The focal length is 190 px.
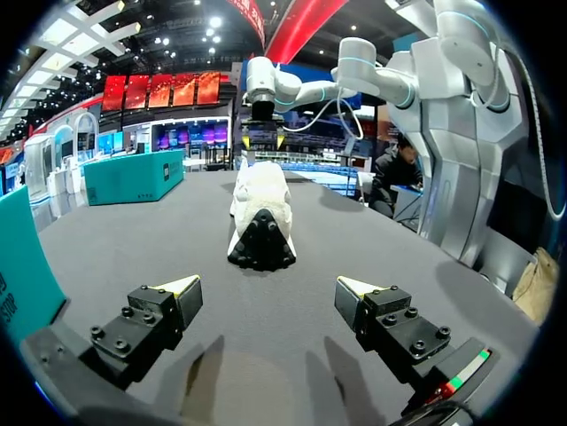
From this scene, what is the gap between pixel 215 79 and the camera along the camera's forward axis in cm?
469.4

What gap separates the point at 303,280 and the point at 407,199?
117.1cm

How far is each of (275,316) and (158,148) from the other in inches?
265.49

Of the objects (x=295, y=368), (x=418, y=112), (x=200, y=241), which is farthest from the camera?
(x=418, y=112)

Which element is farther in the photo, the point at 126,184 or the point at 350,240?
the point at 126,184

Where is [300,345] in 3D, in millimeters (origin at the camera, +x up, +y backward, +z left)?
(-109, -125, -19)

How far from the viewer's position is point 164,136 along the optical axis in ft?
16.617

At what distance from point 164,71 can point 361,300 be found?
6947mm

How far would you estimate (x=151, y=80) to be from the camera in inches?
150.70

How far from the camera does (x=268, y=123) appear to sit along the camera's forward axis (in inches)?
21.75

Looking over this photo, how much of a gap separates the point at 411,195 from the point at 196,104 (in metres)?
6.105

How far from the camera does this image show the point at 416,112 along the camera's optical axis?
462 millimetres

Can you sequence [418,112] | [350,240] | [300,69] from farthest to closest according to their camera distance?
[300,69], [418,112], [350,240]

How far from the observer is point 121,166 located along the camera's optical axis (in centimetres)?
39.1

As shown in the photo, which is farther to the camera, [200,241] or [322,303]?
[200,241]

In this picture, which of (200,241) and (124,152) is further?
(124,152)

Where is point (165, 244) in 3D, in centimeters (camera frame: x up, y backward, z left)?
(-5.1, -26.0, 18.0)

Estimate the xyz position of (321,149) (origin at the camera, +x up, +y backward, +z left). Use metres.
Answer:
(0.996, -2.805, -0.692)

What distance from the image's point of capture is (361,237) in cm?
32.5

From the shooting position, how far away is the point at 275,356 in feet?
0.377

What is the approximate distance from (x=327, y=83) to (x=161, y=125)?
628.9 centimetres

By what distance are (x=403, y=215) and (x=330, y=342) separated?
4.077 ft

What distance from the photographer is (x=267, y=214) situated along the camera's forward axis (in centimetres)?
20.4
